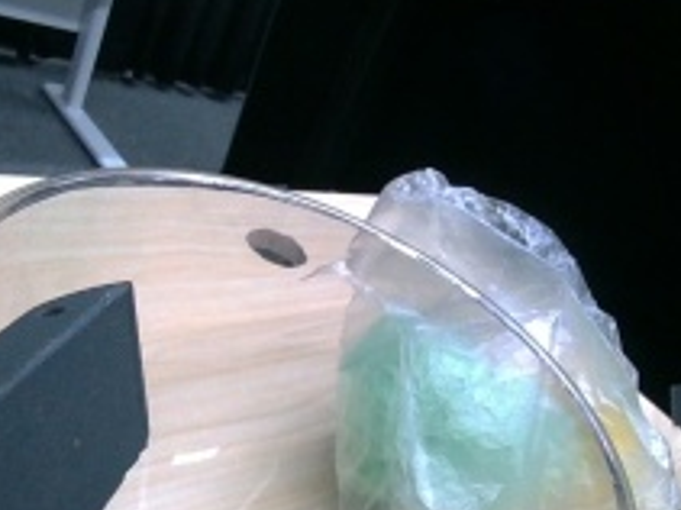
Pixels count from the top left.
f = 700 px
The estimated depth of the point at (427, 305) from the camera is 232 millimeters.
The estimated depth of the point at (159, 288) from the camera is 218 millimeters.
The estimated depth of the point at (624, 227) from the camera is 1245 millimeters.
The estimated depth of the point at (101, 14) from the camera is 2042 millimeters.
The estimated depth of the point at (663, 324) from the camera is 1175 millimeters.
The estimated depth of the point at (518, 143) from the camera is 1437 millimeters.
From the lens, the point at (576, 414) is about 199 millimeters away.
